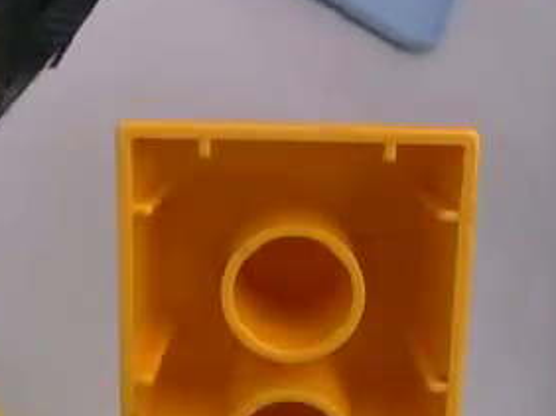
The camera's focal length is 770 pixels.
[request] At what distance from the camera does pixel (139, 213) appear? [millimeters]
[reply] About 77 mm
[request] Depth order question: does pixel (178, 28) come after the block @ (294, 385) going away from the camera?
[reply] Yes
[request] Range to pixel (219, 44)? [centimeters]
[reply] About 47 cm
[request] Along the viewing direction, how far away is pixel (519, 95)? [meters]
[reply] About 0.57 m
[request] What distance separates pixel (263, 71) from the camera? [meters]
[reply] About 0.47 m
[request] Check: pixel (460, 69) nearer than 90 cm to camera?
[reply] Yes
